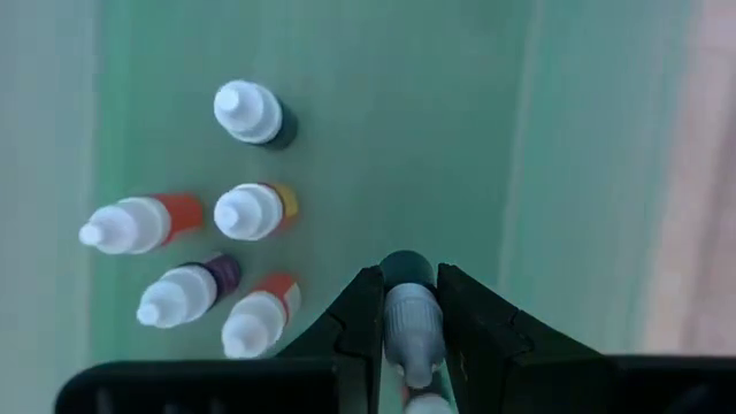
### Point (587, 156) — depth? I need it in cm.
15.2 cm.

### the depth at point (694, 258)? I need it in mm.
154 mm.

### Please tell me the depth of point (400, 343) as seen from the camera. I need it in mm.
87 mm.

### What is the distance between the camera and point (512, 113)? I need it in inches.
6.0 in.

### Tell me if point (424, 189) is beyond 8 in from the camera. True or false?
False.

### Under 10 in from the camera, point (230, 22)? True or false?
True.

